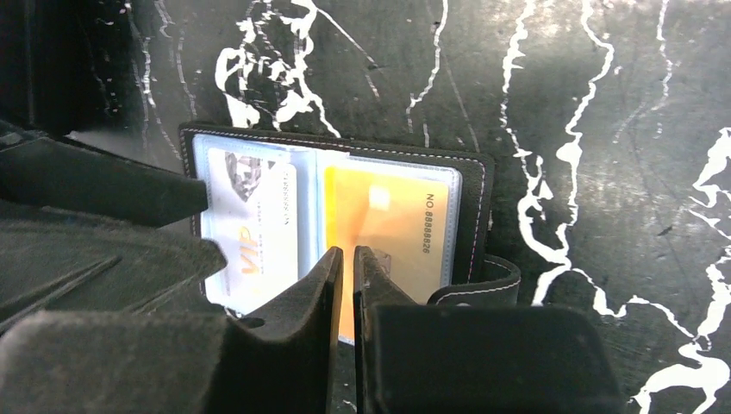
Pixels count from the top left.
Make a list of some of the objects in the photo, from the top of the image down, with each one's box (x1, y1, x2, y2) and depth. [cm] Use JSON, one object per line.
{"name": "black leather card holder", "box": [179, 123, 495, 285], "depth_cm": 13.4}
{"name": "white VIP card", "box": [192, 135, 324, 279], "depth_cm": 16.2}
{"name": "white VIP card", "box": [197, 147, 298, 314], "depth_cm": 18.3}
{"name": "yellow card", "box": [324, 166, 448, 341], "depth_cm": 15.1}

